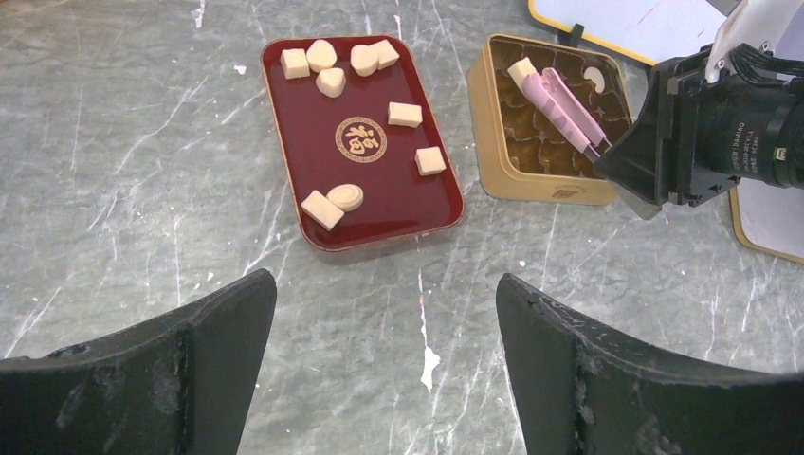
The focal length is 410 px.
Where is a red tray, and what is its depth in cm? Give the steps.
Position in the image: (411, 206)
Edge pixels: (282, 153), (434, 117)
Span in pixels = √((434 − 282)² + (153 − 117)²) = 156 px
Physical span ≈ 16.8 cm
Distance from the camera = focal length × physical span ÷ span in pixels = 410 × 16.8 ÷ 156 = 44.2 cm
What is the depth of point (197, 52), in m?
0.421
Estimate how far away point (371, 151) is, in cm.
43.5
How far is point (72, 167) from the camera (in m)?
0.354
